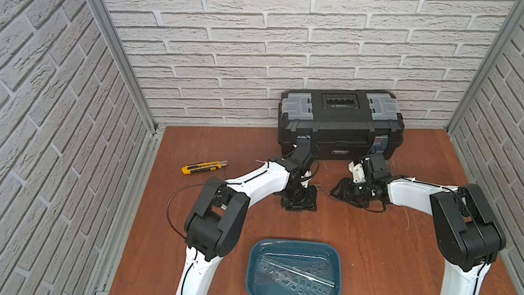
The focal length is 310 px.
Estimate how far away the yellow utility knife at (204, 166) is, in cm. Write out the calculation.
Endpoints: (180, 170), (227, 163)
True size ≈ 16.2 cm
Apparent size = sqrt((227 - 180)^2 + (170 - 163)^2) = 48 px
Depth = focal length * true size / apparent size = 310 * 16.2 / 48 = 104.6 cm
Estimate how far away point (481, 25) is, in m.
0.952
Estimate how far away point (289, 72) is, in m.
1.082
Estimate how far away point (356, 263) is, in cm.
89.7
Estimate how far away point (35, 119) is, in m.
0.679
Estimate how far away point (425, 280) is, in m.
0.868
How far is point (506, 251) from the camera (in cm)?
96.1
